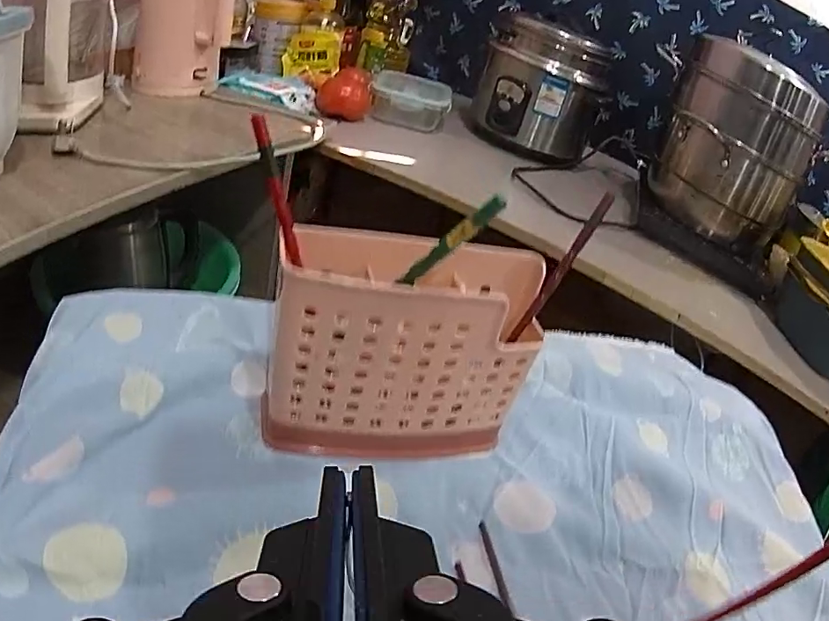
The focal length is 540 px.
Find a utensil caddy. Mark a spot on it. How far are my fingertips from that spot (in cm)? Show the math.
Where the fingertips would meet: at (348, 482), depth: about 13.1 cm
Utensil caddy: at (399, 355), depth: about 33.9 cm
Forward = object depth - fingertip depth = 33.9 - 13.1 = 20.8 cm
Right of the fingertips: about 3.2 cm
Down from the fingertips: about -2.6 cm
Distance = sqrt(forward^2 + right^2 + down^2) = sqrt(20.8^2 + 3.2^2 + (-2.6)^2) = 21.2 cm
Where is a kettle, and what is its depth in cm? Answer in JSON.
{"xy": [179, 23], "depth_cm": 69.9}
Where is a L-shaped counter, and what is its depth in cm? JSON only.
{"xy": [84, 185], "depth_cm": 50.7}
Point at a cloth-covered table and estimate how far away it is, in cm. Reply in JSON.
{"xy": [135, 472], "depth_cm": 33.6}
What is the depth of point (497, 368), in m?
0.363
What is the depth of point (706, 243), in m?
0.734
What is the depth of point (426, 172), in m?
0.775
